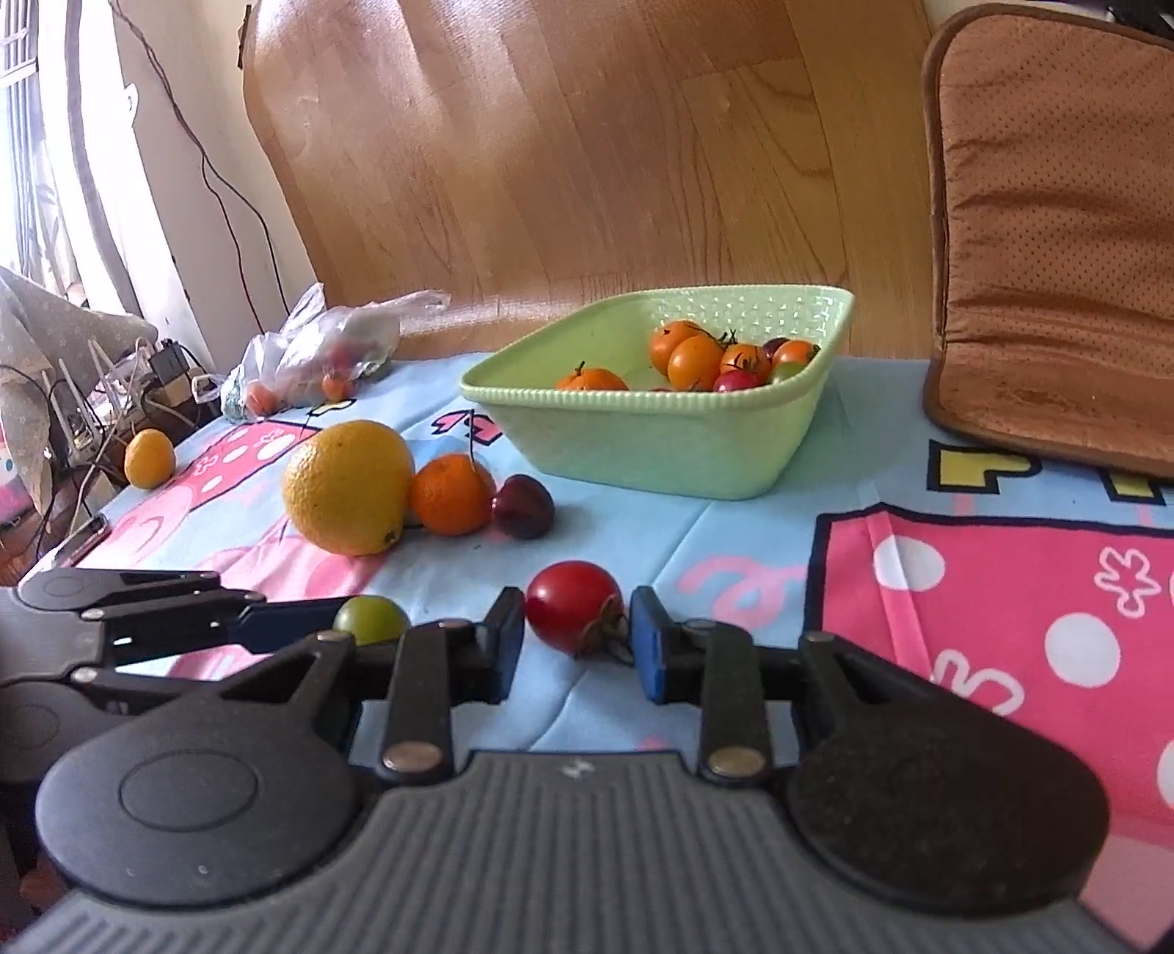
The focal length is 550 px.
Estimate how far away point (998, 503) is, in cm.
16.3
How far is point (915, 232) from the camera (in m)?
0.284
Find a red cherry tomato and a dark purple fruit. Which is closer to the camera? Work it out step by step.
Red cherry tomato: pixel (572, 601), depth ≈ 13.8 cm
Dark purple fruit: pixel (523, 505), depth ≈ 22.2 cm
Compare the depths: 13.8 < 22.2
Closer to the camera: red cherry tomato
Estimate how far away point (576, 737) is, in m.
0.140
